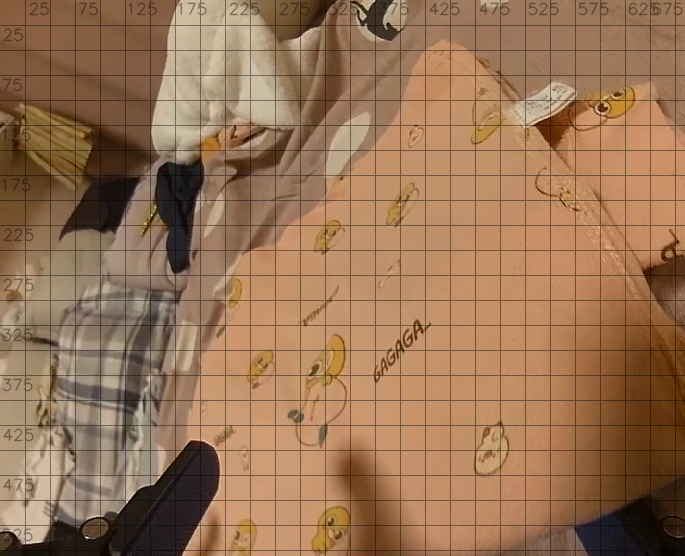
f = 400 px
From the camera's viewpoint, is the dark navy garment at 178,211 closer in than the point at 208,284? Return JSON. {"answer": false}
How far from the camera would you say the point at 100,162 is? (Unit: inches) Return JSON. {"answer_in": 56.9}
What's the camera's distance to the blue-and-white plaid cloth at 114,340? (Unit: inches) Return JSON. {"answer_in": 29.6}
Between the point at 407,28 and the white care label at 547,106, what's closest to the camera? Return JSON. {"answer": "white care label at 547,106"}
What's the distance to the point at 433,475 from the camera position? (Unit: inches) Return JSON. {"answer_in": 3.7}
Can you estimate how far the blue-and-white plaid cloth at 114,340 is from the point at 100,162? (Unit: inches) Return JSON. {"answer_in": 43.3}
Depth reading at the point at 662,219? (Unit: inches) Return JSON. {"answer_in": 2.6}
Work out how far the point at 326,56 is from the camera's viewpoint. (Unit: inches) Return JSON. {"answer_in": 15.1}
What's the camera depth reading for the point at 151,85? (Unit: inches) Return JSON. {"answer_in": 48.0}
